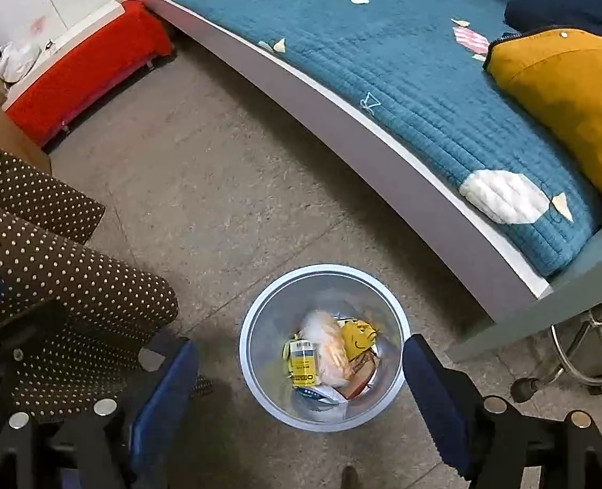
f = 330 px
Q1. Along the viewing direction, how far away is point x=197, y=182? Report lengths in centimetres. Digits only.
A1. 94.2

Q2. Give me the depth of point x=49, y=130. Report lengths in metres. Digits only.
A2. 1.108

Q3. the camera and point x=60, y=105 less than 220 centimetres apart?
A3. Yep.

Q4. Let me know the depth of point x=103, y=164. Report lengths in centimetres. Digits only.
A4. 106.7

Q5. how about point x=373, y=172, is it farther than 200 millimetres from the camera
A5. Yep.

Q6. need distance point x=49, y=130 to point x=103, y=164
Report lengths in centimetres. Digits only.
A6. 45.0

